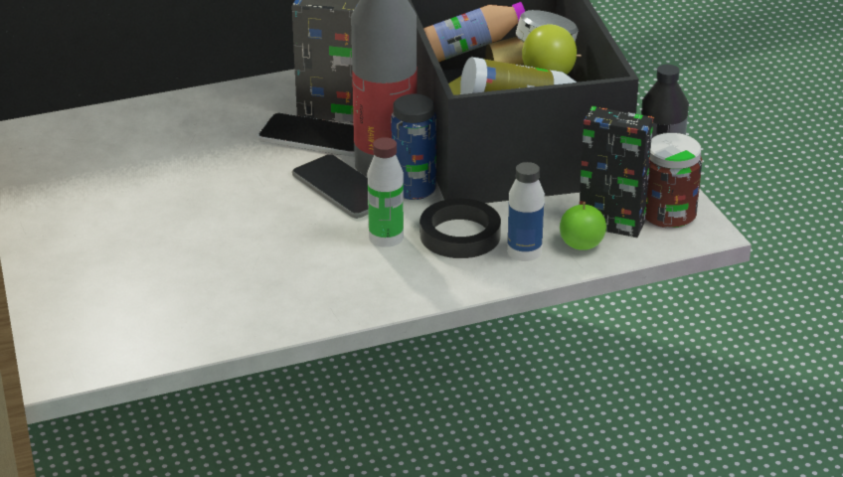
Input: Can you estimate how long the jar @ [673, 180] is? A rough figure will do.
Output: 13cm.
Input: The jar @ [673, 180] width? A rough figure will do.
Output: 7cm.
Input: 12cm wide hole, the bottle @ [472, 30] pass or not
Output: Yes.
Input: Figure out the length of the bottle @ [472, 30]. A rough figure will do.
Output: 14cm.
